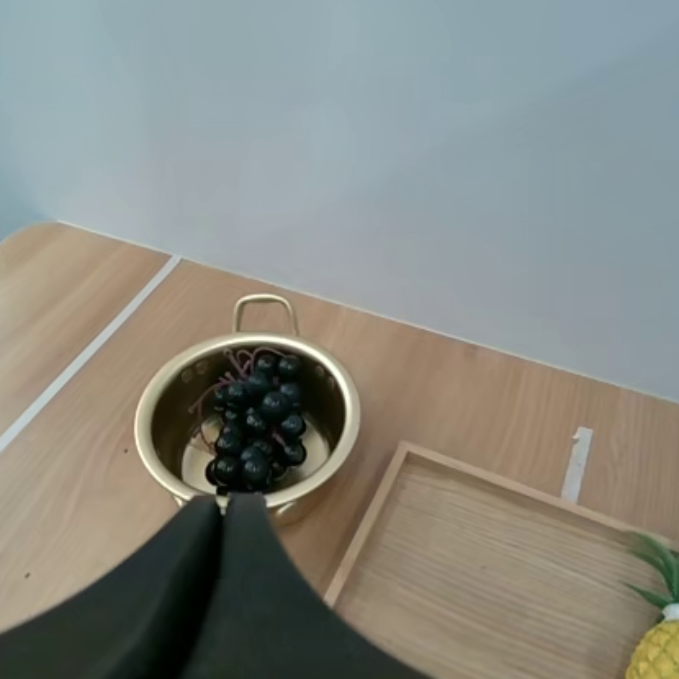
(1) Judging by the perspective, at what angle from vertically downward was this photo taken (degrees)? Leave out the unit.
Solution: 45
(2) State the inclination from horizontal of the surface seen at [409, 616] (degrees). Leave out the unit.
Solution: 0
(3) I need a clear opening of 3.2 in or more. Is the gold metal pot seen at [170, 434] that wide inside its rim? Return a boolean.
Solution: true
